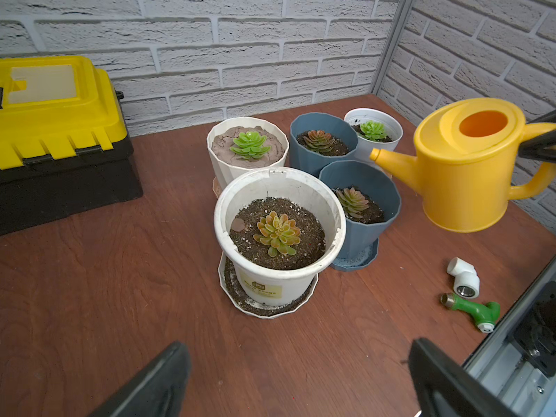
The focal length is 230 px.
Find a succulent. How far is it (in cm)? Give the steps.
Location: (279, 230)
Endpoints: (271, 257), (283, 213)
Apparent span = √((283 − 271)² + (257 − 213)²) = 46 px
Actual span ≈ 5.9 cm
Depth = focal length × actual span ÷ apparent span = 230 × 5.9 ÷ 46 = 29.5 cm
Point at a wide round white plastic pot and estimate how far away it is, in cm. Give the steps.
Location: (270, 288)
Endpoints: (229, 258), (338, 201)
Apparent span = √((338 − 229)² + (258 − 201)²) = 123 px
Actual span ≈ 15.9 cm
Depth = focal length × actual span ÷ apparent span = 230 × 15.9 ÷ 123 = 29.7 cm
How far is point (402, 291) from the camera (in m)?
0.418
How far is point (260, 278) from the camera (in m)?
0.271
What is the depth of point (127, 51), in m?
0.467
